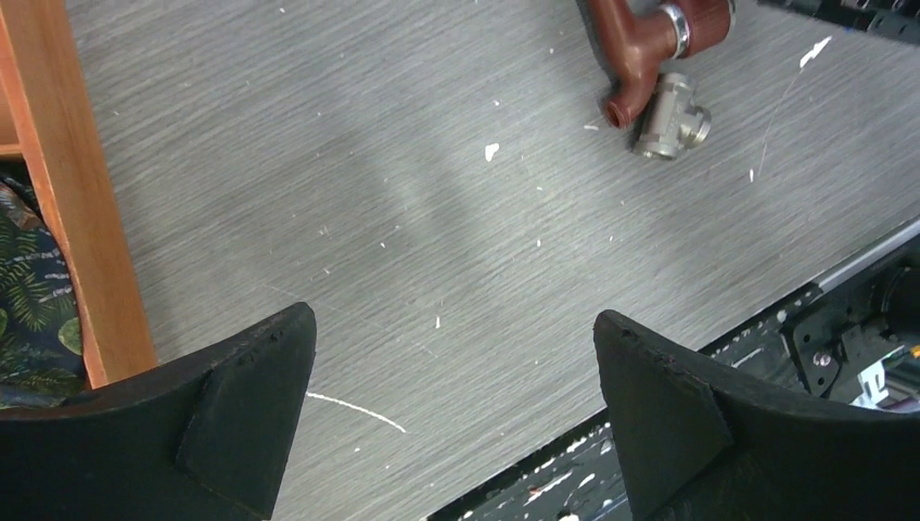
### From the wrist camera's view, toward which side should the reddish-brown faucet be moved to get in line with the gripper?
Left.

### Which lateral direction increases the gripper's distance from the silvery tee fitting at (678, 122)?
Left.

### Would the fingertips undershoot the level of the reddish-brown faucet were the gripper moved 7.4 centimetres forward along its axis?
Yes.

